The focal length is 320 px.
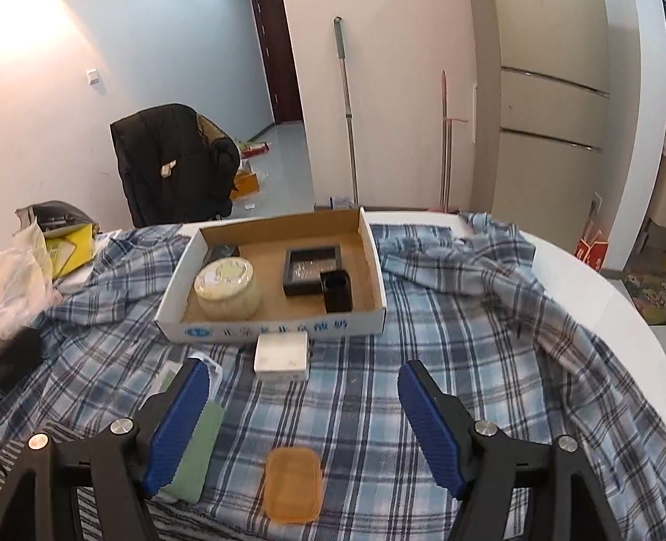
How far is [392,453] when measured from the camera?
8.53 inches

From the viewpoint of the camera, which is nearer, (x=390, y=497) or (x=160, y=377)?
(x=390, y=497)

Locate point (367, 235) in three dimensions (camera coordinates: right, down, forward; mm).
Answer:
(42, -42, 378)

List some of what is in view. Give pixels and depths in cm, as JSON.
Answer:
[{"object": "white box", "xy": [280, 360], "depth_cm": 27.4}, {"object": "plaid cloth", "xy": [482, 348], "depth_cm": 28.6}, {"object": "cardboard tray", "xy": [278, 325], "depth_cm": 29.4}, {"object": "small black cup", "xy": [336, 289], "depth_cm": 31.3}, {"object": "orange flat case", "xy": [293, 484], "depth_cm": 19.9}, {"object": "round tin", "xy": [228, 288], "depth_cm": 31.2}]

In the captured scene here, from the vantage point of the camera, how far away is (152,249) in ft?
1.416

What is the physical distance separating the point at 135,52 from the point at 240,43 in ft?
6.134

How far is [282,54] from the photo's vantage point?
3484 mm

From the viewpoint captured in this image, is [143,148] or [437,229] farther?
[143,148]

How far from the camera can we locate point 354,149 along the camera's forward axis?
1.642 m

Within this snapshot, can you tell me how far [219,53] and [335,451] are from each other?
143.59 inches

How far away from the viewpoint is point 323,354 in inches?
11.78

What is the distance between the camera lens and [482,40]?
1.000 metres

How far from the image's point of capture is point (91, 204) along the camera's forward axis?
1499 millimetres

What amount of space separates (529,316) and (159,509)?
0.375 metres

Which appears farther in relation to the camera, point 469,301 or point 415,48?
point 415,48

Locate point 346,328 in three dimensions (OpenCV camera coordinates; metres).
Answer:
(0.013, 0.056, 0.303)

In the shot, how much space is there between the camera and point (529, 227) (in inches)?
48.24

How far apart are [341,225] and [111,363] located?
353 mm
